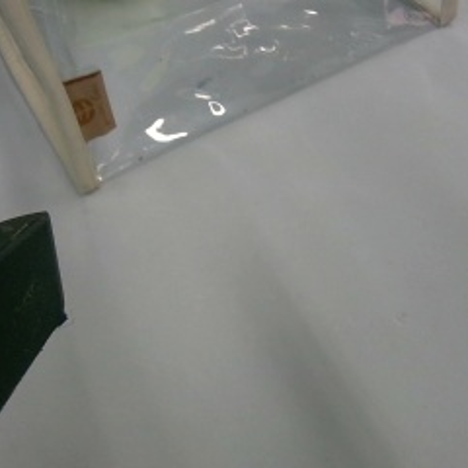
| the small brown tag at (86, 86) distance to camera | 0.175 m |
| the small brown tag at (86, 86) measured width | 0.015 m |
